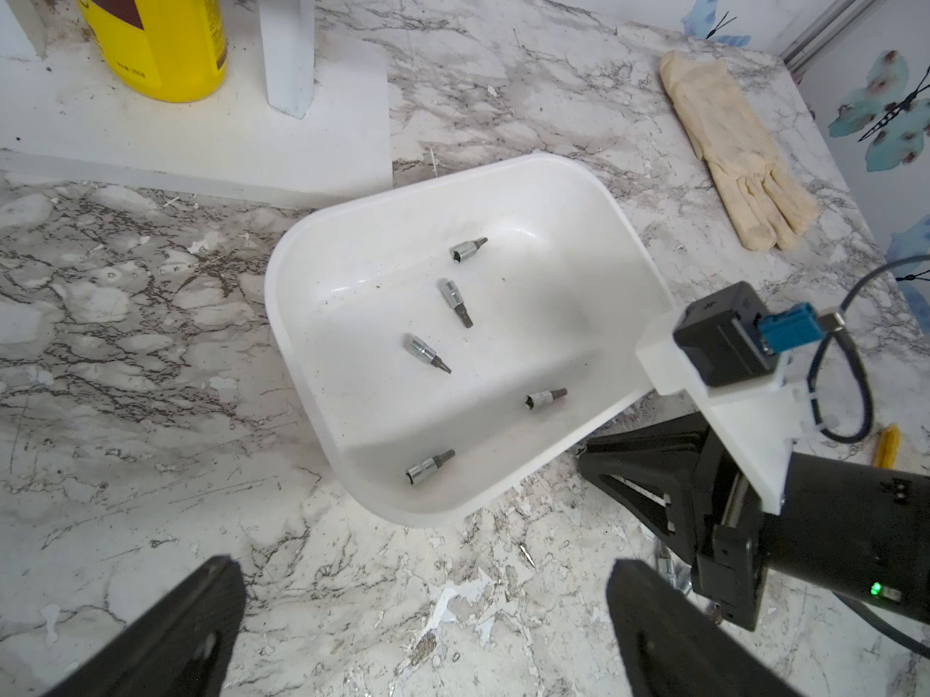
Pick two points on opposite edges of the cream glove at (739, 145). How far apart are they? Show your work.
True size ~ 23.6 cm
Edge pixels: (696, 62), (792, 248)
Size in the image = sqrt((792 - 696)**2 + (248 - 62)**2) = 209 px
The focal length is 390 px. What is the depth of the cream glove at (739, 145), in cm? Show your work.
Depth = focal length * true size / size in the image = 390 * 23.6 / 209 = 44.0 cm
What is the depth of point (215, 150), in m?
0.255
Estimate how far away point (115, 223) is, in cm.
24.0
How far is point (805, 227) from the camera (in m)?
0.428
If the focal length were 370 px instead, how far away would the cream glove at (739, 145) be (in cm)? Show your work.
Depth = focal length * true size / size in the image = 370 * 23.6 / 209 = 41.8 cm
